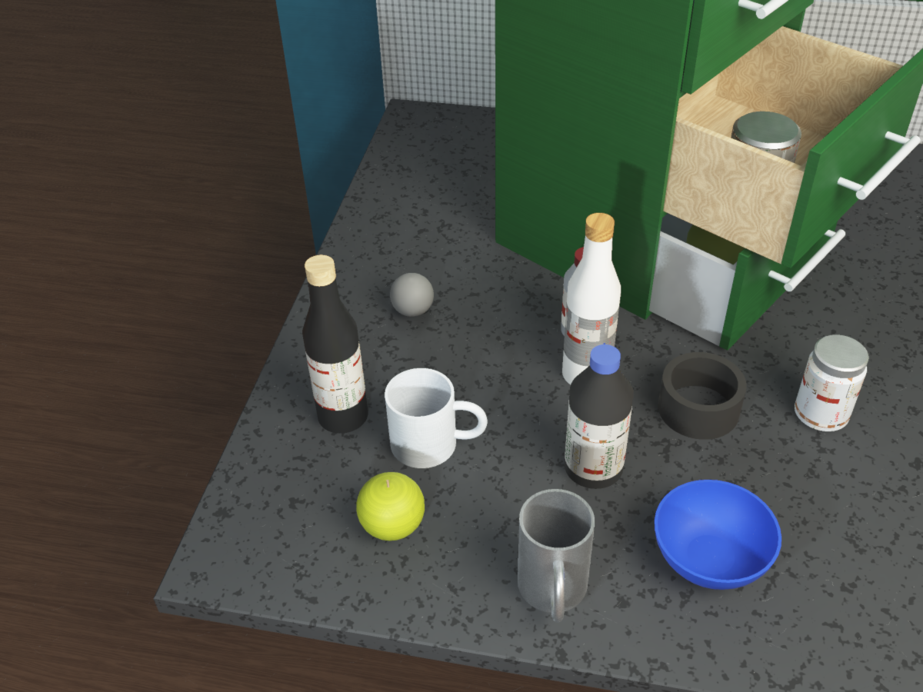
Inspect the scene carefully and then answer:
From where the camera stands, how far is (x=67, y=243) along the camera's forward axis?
2.804 metres

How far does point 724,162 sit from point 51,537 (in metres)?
1.620

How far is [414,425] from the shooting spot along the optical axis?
43.08 inches

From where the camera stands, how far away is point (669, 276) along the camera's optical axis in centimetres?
125.6

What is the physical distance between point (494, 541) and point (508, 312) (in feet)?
1.180

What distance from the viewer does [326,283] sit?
1.046m

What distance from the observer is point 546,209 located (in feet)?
4.343

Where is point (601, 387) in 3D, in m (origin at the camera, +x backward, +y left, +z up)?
(-1.026, -0.141, -0.042)

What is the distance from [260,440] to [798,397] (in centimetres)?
62.5

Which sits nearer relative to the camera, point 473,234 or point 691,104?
point 691,104

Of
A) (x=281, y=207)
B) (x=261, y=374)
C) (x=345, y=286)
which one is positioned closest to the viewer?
(x=261, y=374)

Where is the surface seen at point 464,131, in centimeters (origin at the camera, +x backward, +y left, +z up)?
(-164.1, -0.4, 34.7)

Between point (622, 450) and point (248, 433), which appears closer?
point (622, 450)

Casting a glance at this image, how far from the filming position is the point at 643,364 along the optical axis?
1.254m

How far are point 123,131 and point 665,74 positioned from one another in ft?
8.271

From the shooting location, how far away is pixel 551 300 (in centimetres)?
134.3

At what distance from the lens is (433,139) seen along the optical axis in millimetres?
1627

